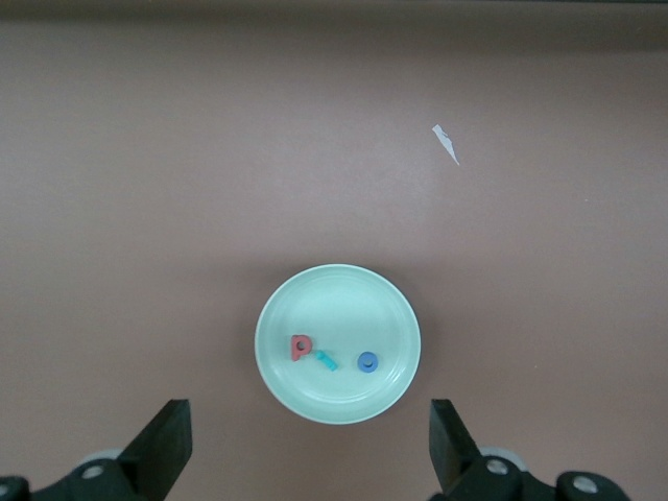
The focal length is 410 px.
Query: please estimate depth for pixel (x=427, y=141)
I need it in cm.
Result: 47.8
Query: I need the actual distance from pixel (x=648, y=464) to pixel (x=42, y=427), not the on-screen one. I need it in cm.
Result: 78.4
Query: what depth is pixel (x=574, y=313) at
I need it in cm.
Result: 49.4
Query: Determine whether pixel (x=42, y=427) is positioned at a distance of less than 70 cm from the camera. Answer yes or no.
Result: yes
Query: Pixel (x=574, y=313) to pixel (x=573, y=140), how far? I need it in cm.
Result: 20.9
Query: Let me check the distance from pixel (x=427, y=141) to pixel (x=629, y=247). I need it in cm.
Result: 27.7
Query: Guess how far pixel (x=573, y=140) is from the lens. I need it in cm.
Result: 47.3
